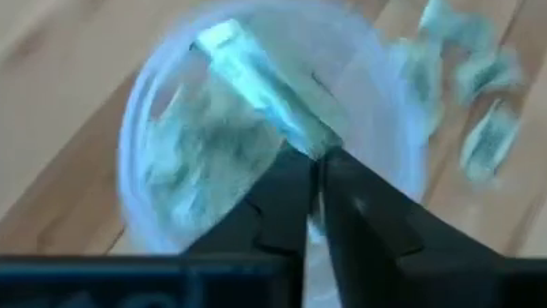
Operator: Project the fingertip-to-pale green sachet seen at x=489, y=141 vector onto the approach axis: how long is it (metres)? Format: JSON
Robot: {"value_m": 0.17}
Operator: In the photo, does the pale green sachet seen at x=489, y=141 appear to the left of the hand? Format: JSON
Robot: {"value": false}
